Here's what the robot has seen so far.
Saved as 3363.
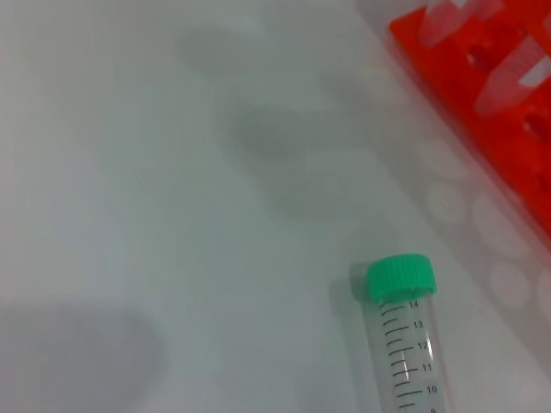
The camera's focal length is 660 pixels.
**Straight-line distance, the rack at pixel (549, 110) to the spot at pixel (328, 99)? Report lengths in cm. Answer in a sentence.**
In the real scene, the rack at pixel (549, 110) and the spot at pixel (328, 99) are separated by 9.1 centimeters, point to point.

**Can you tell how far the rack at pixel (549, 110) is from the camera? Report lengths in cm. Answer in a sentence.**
From the lens, the rack at pixel (549, 110) is about 26.1 centimeters away.

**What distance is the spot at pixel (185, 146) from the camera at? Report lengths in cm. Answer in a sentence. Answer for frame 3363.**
The picture puts the spot at pixel (185, 146) at a depth of 21.1 centimeters.

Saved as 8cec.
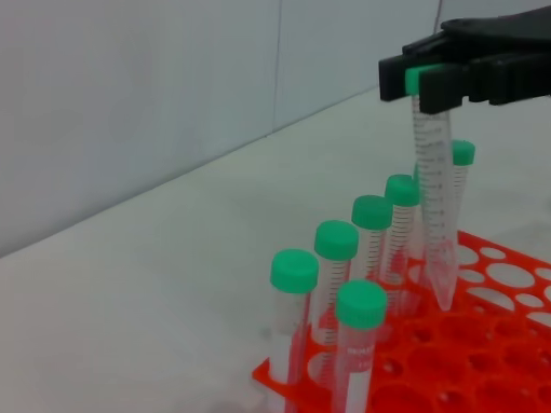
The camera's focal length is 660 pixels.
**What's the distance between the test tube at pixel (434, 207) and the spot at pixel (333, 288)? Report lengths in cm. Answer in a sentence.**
The spot at pixel (333, 288) lies at a distance from the test tube at pixel (434, 207) of about 6.6 centimeters.

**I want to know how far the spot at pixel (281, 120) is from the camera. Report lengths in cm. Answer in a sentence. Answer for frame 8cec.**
Seen from the camera, the spot at pixel (281, 120) lies at a depth of 72.2 centimeters.

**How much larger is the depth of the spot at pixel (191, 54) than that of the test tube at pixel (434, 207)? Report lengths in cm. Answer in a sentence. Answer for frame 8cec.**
Relative to the test tube at pixel (434, 207), the spot at pixel (191, 54) is further back by 24.1 centimeters.

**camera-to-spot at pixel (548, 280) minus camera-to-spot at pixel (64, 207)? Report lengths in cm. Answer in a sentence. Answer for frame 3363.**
From the camera, the spot at pixel (548, 280) is more distant than the spot at pixel (64, 207) by 4.9 centimeters.

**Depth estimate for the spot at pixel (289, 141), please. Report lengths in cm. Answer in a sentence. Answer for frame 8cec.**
Measured from the camera, the spot at pixel (289, 141) is 70.1 centimeters away.

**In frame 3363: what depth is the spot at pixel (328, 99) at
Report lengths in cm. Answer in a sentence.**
The camera is separated from the spot at pixel (328, 99) by 24.0 centimeters.

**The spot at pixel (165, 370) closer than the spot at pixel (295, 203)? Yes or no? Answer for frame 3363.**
yes

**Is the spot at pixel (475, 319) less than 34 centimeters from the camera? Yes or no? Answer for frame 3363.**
yes

